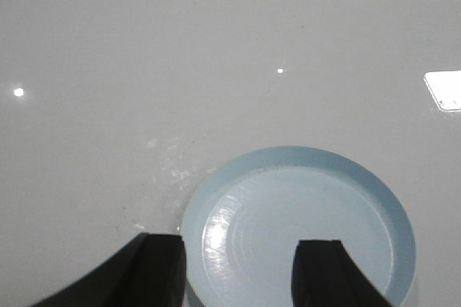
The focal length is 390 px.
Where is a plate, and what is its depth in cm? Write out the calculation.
Pixel: (276, 196)
Endpoints: (193, 288), (395, 196)
Size in pixels = √((395 − 193)² + (288 − 196)²) = 222 px
True size ≈ 18.8 cm
Depth = focal length × true size ÷ size in pixels = 390 × 18.8 ÷ 222 = 33.0 cm
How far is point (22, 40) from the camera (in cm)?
53.6
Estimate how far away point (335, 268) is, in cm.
9.9
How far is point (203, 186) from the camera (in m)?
0.366
